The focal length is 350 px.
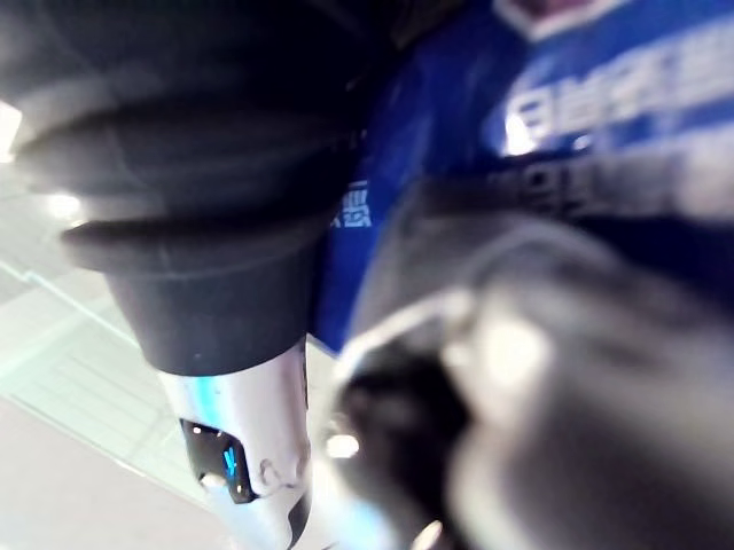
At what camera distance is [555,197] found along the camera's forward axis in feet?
0.249

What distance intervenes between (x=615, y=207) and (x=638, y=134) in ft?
0.046

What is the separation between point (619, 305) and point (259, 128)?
72mm

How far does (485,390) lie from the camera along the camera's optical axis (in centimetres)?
6.0

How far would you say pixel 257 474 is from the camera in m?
0.109

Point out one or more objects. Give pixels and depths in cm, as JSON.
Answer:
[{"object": "blue tube", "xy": [596, 93], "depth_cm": 7.0}]

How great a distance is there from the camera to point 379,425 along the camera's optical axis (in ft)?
0.256

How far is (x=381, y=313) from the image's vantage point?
9.0 cm

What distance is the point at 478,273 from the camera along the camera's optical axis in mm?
69

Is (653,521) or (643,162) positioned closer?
(653,521)

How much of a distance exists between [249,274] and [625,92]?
0.084 metres

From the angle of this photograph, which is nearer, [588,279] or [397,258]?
[588,279]

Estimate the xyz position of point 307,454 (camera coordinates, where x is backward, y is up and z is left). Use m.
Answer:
(-0.125, -0.060, 0.018)

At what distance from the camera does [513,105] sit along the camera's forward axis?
0.077 m

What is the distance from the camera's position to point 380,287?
93 millimetres

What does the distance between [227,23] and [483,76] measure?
0.051 m

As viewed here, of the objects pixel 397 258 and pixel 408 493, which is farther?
pixel 397 258

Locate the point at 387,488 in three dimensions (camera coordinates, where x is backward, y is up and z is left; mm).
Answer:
(-71, -41, -6)
